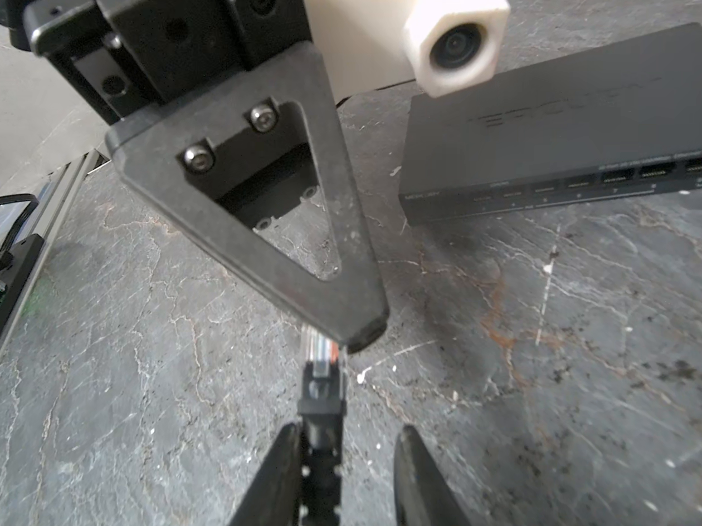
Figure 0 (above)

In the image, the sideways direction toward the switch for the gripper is right.
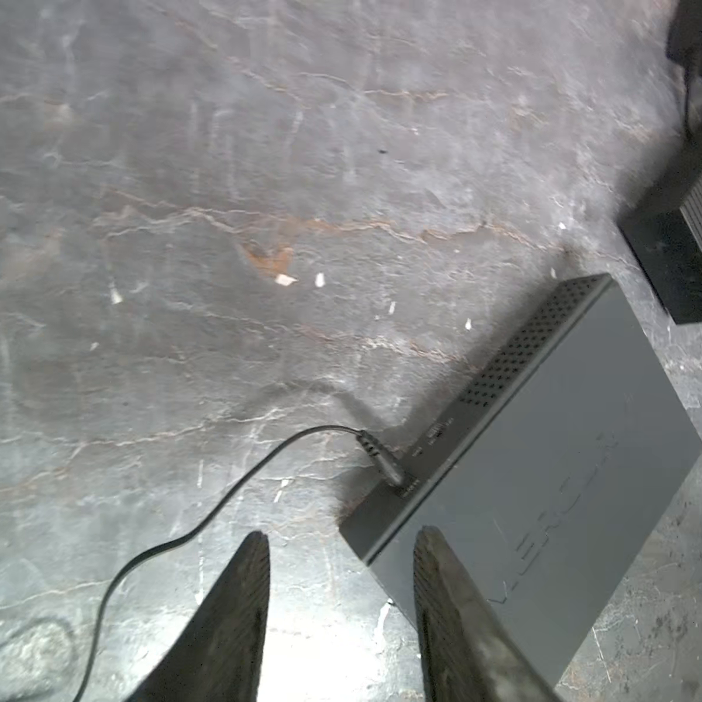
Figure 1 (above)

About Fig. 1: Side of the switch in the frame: right.
